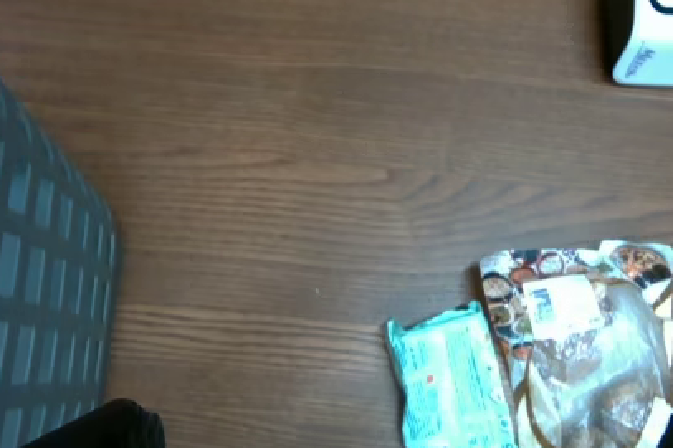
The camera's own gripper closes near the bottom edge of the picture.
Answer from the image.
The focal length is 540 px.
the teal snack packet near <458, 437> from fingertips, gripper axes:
right 37 mm, down 203 mm and forward 196 mm
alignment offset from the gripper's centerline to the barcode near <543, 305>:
right 96 mm and down 130 mm
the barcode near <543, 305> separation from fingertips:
294 mm
